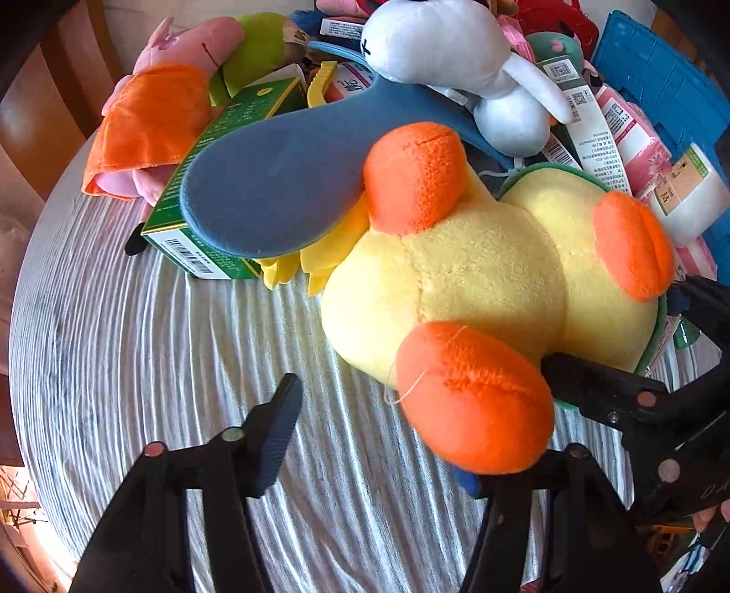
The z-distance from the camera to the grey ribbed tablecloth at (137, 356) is 0.129 meters.
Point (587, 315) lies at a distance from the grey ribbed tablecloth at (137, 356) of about 0.234 meters.
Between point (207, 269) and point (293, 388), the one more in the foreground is point (293, 388).
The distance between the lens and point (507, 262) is 0.084 meters.
